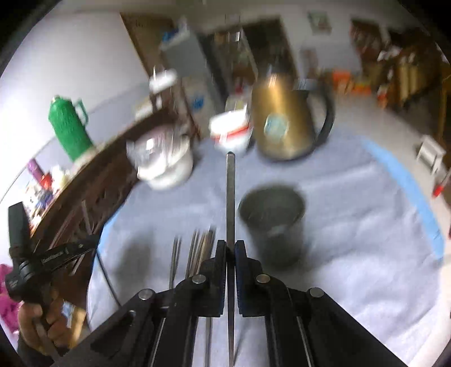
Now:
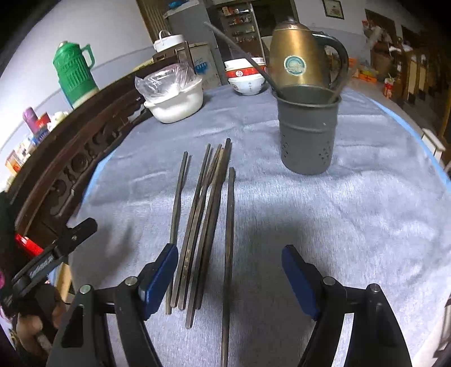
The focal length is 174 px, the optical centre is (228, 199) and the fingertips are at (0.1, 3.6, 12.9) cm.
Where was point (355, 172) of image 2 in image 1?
[326, 262]
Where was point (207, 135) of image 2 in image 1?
[195, 215]
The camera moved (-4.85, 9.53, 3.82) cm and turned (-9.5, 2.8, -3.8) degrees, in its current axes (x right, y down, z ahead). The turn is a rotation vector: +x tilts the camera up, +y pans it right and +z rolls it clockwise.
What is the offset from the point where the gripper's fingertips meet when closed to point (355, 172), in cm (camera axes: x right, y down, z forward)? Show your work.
Same point in image 1: (326, 262)
Lens distortion: too large to triangulate
Estimated depth ≈ 18.4 cm
Right of the camera ≈ 17.0 cm
Down from the camera ≈ -3.5 cm
From the fingertips = (right, down, depth) - fingertips = (17.0, -3.5, 18.4) - (0.1, 3.6, 12.9) = (16.9, -7.1, 5.5) cm
Is that point where the fingertips would close? no
